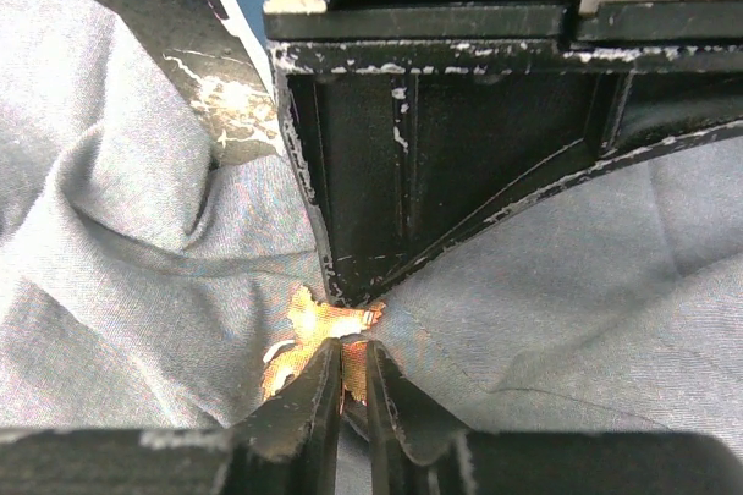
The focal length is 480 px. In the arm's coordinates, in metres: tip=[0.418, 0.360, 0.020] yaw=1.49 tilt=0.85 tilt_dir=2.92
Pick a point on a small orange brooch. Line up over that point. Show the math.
Small orange brooch: pixel (309, 326)
Going straight down, the gripper lands at: (350, 349)
Offset right in the picture ≈ -0.013 m
Offset up in the picture ≈ 0.007 m
Picture right, in the arm's axes = (cos(yaw), sin(yaw)) = (cos(1.49), sin(1.49)) = (0.081, 0.997)
Picture up, in the arm's axes = (-sin(yaw), cos(yaw)) = (-0.997, 0.081)
Move = offset right × picture right + offset up × picture up = -0.013 × (0.081, 0.997) + 0.007 × (-0.997, 0.081) = (-0.008, -0.012) m
Target = tip + move = (0.418, 0.360) + (-0.008, -0.012) = (0.410, 0.348) m
Length of the move = √((-0.008)² + (-0.012)²) = 0.014 m
Already lined up (within 0.02 m)? 0.014 < 0.02, so yes
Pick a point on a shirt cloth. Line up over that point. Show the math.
Shirt cloth: pixel (95, 246)
Going straight down, the gripper lands at: (350, 349)
Offset right in the picture ≈ -0.072 m
Offset up in the picture ≈ 0.031 m
Picture right, in the arm's axes = (cos(yaw), sin(yaw)) = (cos(1.49), sin(1.49)) = (0.081, 0.997)
Picture up, in the arm's axes = (-sin(yaw), cos(yaw)) = (-0.997, 0.081)
Move = offset right × picture right + offset up × picture up = -0.072 × (0.081, 0.997) + 0.031 × (-0.997, 0.081) = (-0.037, -0.069) m
Target = tip + move = (0.418, 0.360) + (-0.037, -0.069) = (0.381, 0.291) m
Length of the move = √((-0.037)² + (-0.069)²) = 0.078 m
Already lined up (within 0.02 m)? 0.078 ≥ 0.02, so no
